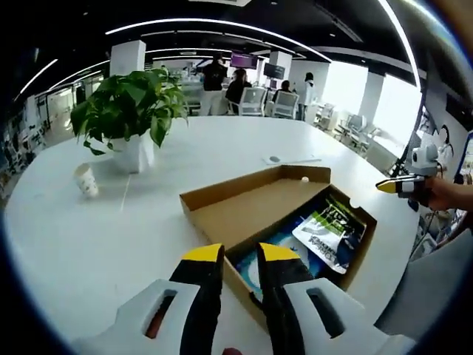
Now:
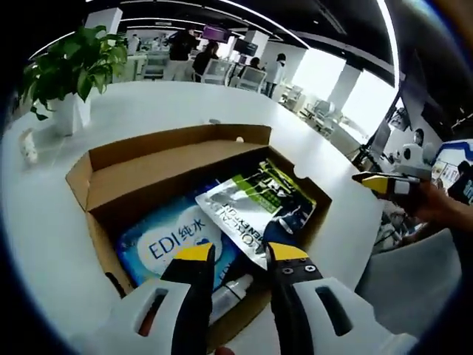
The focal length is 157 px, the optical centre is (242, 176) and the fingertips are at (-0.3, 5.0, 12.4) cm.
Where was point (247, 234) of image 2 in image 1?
[327, 252]
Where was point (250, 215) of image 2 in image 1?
[327, 239]
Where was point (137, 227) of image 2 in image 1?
[249, 257]
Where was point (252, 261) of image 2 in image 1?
[333, 269]
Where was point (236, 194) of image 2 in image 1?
[316, 226]
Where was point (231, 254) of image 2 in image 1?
[316, 266]
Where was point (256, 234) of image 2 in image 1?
[333, 251]
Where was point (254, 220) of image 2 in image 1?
[330, 242]
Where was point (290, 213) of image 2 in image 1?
[350, 234]
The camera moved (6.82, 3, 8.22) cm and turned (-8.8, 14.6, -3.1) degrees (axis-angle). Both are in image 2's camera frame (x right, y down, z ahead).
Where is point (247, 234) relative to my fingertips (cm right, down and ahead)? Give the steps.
Match in image 1: (327, 252)
Lens distortion: too large to triangulate
Estimated depth ~ 16.4 cm
Right of the camera ~ 0.6 cm
Down from the camera ~ 6.4 cm
From the fingertips = (right, down, depth) - fingertips = (0.6, 6.4, 16.4) - (-0.3, 5.0, 12.4) = (0.9, 1.4, 4.0) cm
Between the fingers? no
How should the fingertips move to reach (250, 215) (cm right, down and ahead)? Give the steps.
Match in image 1: (327, 239)
Lens distortion: too large to triangulate
Estimated depth ~ 18.4 cm
Right of the camera ~ 1.1 cm
Down from the camera ~ 4.7 cm
From the fingertips = (right, down, depth) - fingertips = (1.1, 4.7, 18.4) - (-0.3, 5.0, 12.4) = (1.4, -0.3, 6.0) cm
Between the fingers? no
